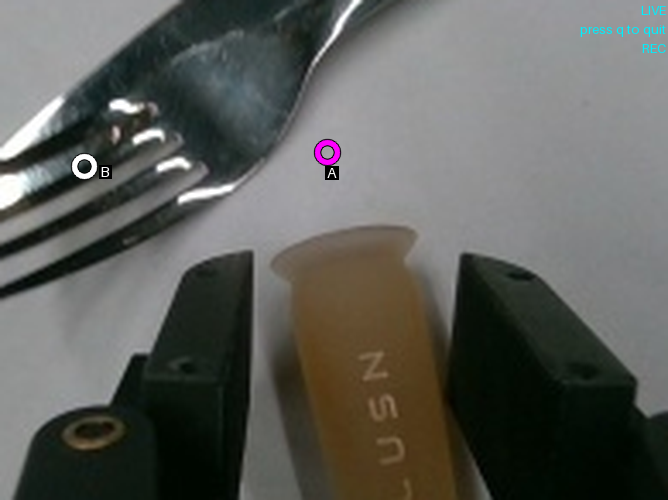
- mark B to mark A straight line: 40 mm
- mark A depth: 122 mm
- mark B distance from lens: 118 mm
